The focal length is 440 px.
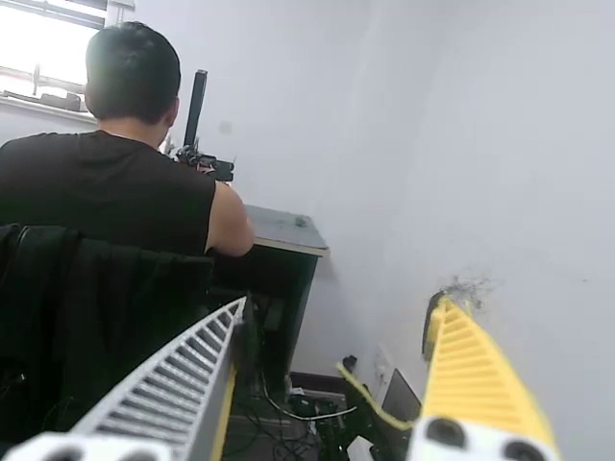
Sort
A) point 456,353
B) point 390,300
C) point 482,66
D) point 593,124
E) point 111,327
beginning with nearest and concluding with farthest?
1. point 456,353
2. point 111,327
3. point 593,124
4. point 482,66
5. point 390,300

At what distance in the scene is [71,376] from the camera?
513 millimetres

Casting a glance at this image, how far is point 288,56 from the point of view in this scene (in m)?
1.566

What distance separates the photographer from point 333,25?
1549 mm

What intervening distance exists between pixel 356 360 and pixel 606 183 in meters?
1.348

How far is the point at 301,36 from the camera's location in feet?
5.082

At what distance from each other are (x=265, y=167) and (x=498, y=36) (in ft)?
2.882

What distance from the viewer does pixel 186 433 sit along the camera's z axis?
3.29 inches

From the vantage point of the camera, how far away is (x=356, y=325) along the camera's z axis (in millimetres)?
1945

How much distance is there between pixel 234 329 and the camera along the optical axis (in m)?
0.117

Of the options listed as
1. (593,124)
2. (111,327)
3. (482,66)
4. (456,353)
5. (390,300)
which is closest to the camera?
(456,353)

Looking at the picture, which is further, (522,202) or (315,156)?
(315,156)

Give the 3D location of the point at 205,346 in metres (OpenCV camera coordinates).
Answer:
(-0.022, 0.030, 0.106)

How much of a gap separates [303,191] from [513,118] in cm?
82.3

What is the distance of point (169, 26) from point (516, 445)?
165.2cm

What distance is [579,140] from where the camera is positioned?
0.917 meters

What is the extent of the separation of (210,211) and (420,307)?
1016 mm

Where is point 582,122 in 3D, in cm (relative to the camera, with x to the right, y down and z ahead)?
(60.3, -21.4, 91.7)

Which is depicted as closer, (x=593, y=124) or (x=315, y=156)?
(x=593, y=124)

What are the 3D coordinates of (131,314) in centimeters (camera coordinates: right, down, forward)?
(-19.9, 10.9, 53.0)

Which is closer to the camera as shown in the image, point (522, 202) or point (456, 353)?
point (456, 353)

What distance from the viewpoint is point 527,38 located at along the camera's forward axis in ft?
3.663

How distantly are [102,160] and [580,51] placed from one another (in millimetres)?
987
